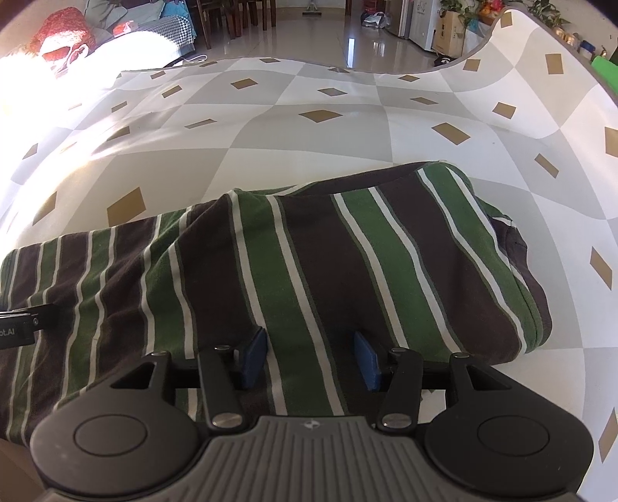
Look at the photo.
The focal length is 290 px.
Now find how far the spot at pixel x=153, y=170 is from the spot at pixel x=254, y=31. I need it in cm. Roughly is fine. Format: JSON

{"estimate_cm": 292}

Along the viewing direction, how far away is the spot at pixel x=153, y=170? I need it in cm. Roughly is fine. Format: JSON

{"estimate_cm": 27}

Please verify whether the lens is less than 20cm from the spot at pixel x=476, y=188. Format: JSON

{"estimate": false}

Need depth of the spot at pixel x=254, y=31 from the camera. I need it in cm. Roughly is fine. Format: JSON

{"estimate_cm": 210}

